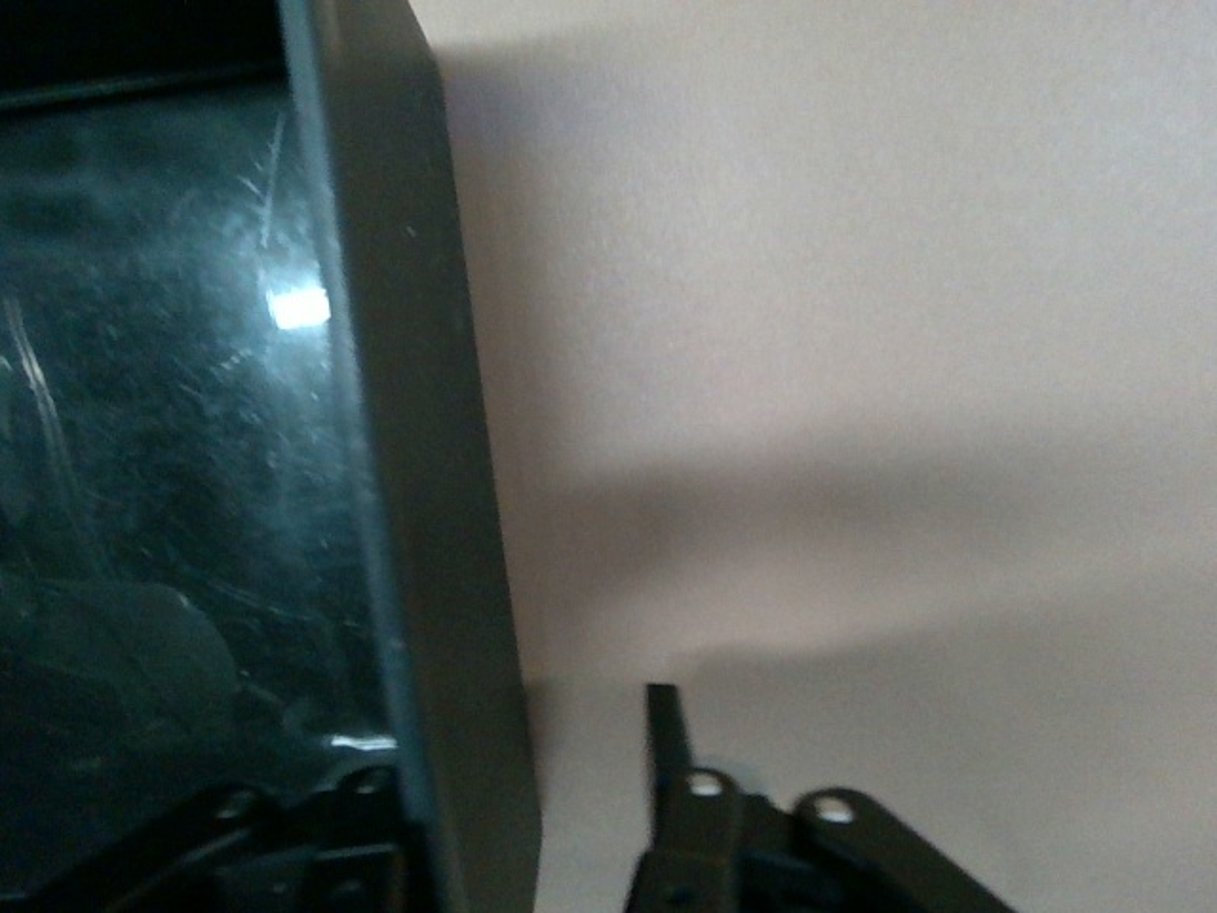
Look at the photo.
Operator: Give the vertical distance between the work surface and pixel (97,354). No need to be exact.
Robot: 0 inches.
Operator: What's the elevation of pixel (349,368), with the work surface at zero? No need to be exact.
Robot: 4 inches.
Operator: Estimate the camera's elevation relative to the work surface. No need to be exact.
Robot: 7 inches.
